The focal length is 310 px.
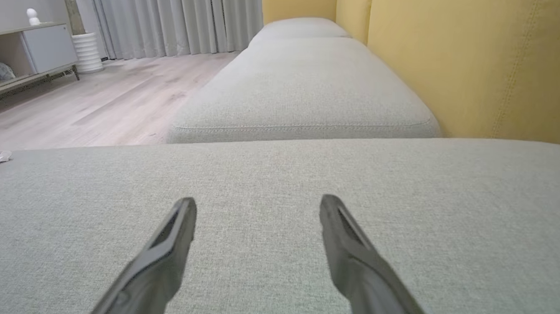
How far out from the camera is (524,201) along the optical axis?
28.0 centimetres

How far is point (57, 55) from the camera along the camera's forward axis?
247.3cm

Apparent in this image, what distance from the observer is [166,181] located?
1.037ft

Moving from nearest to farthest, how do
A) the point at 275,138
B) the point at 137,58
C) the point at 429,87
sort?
the point at 275,138
the point at 429,87
the point at 137,58

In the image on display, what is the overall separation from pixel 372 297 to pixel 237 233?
0.183 metres

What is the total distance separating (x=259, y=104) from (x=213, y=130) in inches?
4.30

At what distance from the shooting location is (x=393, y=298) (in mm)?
66

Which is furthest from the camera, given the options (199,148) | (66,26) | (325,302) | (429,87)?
(66,26)

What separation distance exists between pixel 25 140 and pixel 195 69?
62.57 inches

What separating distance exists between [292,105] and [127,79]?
249.6cm

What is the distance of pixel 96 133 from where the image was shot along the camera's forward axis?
1516mm

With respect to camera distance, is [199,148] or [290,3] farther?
[290,3]

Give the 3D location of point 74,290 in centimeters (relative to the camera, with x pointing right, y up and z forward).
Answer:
(-14.2, -9.2, 19.3)

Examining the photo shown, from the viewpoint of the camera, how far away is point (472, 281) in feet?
0.661

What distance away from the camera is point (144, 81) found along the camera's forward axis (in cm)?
250.9

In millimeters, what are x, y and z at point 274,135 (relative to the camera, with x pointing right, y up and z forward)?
(-12, 40, 591)

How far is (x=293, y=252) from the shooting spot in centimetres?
22.2

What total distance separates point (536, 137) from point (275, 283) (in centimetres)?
55.2

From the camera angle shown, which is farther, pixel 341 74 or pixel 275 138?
pixel 341 74

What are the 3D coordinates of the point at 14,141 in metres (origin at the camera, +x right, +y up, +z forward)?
(-1.403, 0.088, 1.492)

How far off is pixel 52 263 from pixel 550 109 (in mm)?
687

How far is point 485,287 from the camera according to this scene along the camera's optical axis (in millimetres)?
197

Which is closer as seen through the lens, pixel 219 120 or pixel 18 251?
pixel 18 251
